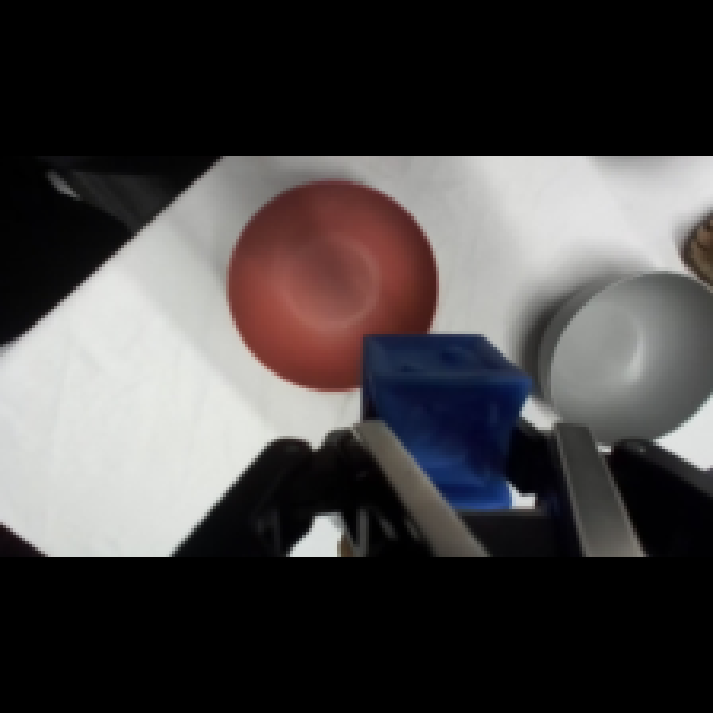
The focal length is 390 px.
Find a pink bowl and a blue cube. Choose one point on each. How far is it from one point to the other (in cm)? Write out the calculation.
Pink bowl: pixel (332, 281), depth ≈ 36.8 cm
Blue cube: pixel (447, 405), depth ≈ 12.4 cm
Gap in the image plane ≈ 10.5 cm
Depth gap = 36.8 − 12.4 = 24.4 cm
Straight-line distance = √(gap in the image plane² + depth gap²) = √(10.5² + 24.4²) = 26.6 cm
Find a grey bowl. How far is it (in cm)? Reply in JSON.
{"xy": [635, 354], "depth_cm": 40.8}
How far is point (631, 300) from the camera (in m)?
0.38
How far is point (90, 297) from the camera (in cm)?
35.7
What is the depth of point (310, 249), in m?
0.36
